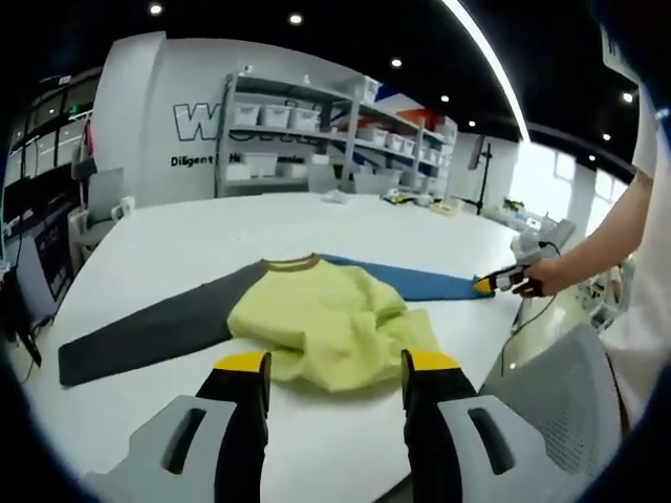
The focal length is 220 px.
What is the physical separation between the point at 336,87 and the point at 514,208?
358.3 centimetres

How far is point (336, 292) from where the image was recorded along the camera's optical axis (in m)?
0.388

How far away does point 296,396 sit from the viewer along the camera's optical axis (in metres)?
0.199

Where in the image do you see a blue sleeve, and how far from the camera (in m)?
[420,280], 0.478 m

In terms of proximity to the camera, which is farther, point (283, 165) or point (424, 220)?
point (283, 165)

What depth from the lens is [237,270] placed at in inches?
16.04

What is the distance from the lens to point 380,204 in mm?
1273

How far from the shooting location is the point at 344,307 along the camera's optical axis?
0.352 meters

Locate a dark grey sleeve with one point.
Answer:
[147, 330]

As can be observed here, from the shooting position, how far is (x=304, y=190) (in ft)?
8.448

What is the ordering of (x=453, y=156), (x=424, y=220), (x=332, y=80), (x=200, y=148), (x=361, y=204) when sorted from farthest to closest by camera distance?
(x=453, y=156)
(x=332, y=80)
(x=200, y=148)
(x=361, y=204)
(x=424, y=220)

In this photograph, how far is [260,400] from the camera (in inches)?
2.58

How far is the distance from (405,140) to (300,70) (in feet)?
6.551

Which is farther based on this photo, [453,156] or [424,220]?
[453,156]

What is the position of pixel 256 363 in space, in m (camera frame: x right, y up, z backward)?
(-0.039, -0.052, -0.089)

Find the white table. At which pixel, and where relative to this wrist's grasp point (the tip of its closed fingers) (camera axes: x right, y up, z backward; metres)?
(210, 231), offset (-0.383, 0.109, -0.458)

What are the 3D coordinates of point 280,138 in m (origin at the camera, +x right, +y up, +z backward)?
(-0.786, 1.483, -2.613)

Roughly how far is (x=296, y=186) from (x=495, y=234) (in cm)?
222.4

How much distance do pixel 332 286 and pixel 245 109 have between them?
85.65 inches

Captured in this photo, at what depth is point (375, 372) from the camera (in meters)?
0.206
